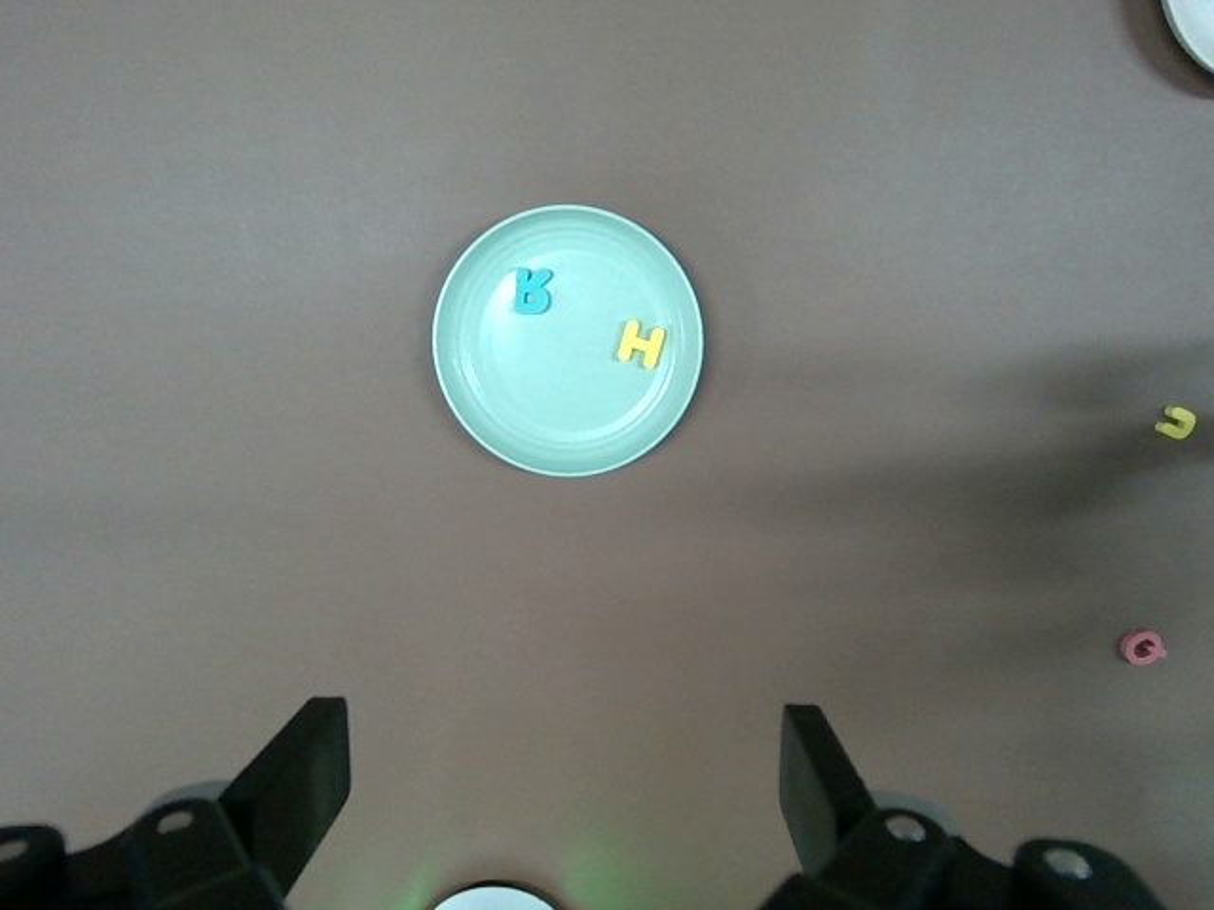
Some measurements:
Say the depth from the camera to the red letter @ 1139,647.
25.8 inches.
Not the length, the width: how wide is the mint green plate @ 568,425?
7.9 inches.
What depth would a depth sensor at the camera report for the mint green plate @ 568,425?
22.8 inches.
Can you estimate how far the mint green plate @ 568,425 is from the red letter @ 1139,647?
21.6 inches.
